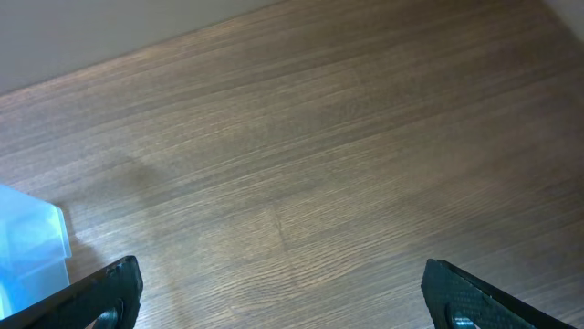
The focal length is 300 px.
the container at x=35, y=249 lateral offset from jaws (centimeters): left 24
the container at x=35, y=249 camera distance (centimeters): 28
